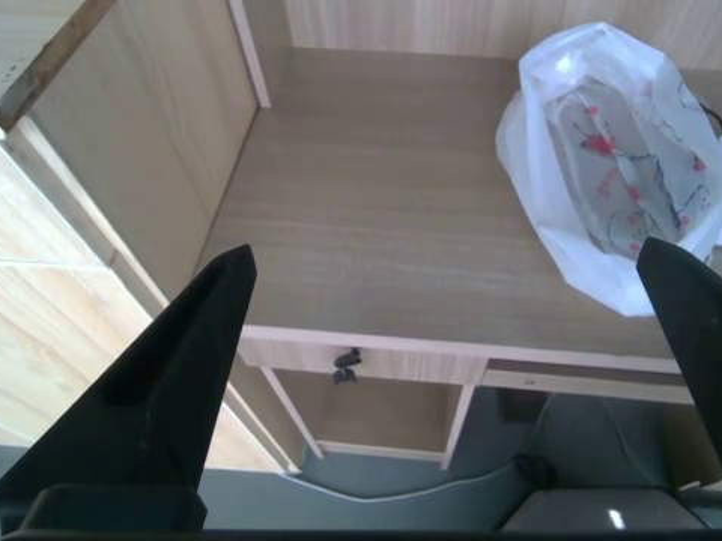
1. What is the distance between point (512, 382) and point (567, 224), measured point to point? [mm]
204
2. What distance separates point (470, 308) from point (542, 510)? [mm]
700
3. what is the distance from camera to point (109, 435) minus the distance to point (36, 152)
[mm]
-233
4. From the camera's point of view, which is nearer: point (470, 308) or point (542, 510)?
point (470, 308)
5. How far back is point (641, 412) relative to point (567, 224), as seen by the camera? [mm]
621
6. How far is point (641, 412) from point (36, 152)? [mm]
1175
